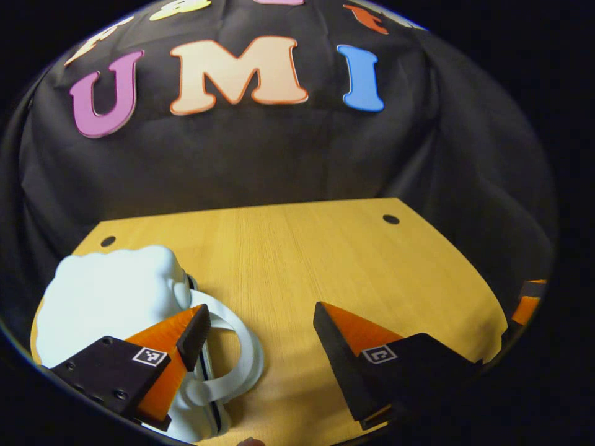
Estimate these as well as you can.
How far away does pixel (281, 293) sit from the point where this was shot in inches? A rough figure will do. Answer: roughly 13 in
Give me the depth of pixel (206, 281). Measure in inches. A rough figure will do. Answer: roughly 14 in
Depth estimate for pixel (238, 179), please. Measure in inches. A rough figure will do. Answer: roughly 22 in
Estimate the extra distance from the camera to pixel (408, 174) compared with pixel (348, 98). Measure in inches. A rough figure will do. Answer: roughly 9 in
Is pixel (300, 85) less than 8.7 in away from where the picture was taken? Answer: no
